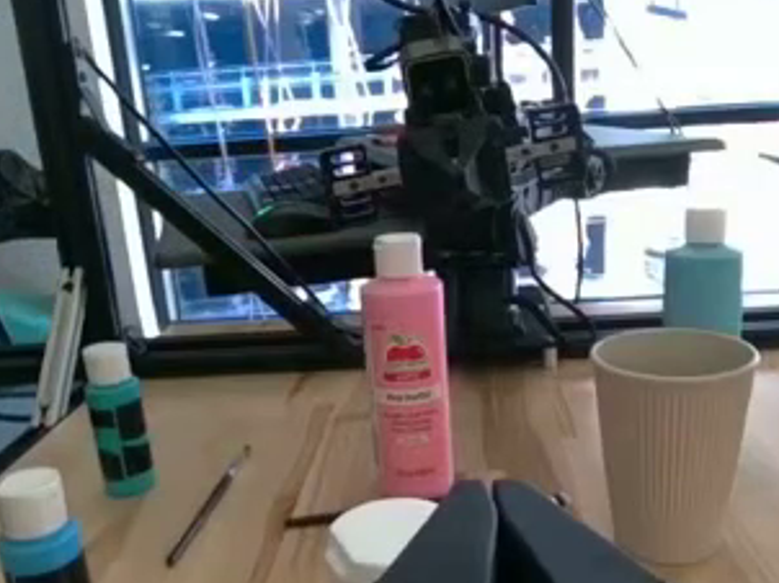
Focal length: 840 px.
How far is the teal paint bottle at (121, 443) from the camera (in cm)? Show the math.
Physical size ≈ 10.3 cm
Endpoints: (105, 345), (130, 497)
Size in pixels = √((130 - 105)² + (497 - 345)²) = 154 px
Depth = focal length × physical size / size in pixels = 840 × 10.3 / 154 = 56.2 cm
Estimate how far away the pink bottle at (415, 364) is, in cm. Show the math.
Physical size ≈ 4.4 cm
Endpoints: (371, 368), (445, 363)
Size in pixels = √((445 - 371)² + (368 - 363)²) = 74 px
Depth = focal length × physical size / size in pixels = 840 × 4.4 / 74 = 49.9 cm
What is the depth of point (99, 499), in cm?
55.2
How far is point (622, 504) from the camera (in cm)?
44.3
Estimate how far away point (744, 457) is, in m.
0.552
